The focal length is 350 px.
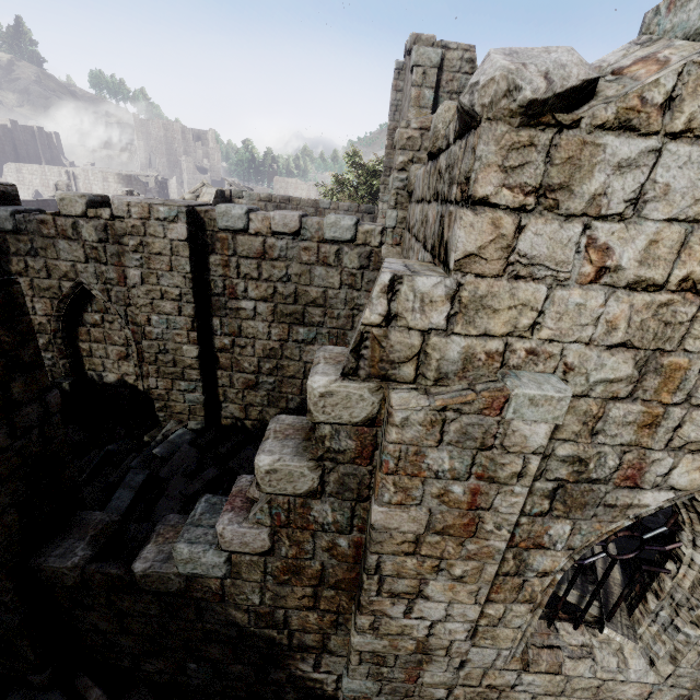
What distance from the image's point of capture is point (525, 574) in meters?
3.94

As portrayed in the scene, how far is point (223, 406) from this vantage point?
9.20 m

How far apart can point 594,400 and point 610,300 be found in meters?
0.90

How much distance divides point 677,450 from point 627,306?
63.4 inches

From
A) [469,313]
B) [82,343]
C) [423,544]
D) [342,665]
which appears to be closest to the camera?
[469,313]

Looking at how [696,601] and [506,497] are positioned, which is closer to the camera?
[506,497]

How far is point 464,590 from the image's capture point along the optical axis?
3559 millimetres

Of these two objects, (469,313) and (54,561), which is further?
(54,561)

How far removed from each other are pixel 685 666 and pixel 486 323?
567 centimetres

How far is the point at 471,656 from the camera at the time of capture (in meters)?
4.63

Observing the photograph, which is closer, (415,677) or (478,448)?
(478,448)

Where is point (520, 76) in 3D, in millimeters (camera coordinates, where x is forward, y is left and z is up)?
(2027, -985, 1587)

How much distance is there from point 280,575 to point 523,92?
196 inches

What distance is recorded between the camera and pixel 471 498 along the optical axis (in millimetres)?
3047

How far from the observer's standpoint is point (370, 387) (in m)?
2.98

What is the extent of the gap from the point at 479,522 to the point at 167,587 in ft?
12.5

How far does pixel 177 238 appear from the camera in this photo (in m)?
7.18

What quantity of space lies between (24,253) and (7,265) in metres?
0.59

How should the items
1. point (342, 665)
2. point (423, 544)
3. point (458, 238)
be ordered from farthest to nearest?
point (342, 665)
point (423, 544)
point (458, 238)

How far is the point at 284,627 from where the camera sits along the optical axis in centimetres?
452

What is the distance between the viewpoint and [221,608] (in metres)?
4.41

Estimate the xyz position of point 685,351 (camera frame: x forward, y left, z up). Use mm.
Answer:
(2770, -2653, -13)

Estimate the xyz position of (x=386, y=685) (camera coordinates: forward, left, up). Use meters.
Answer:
(4.36, -0.46, -4.18)
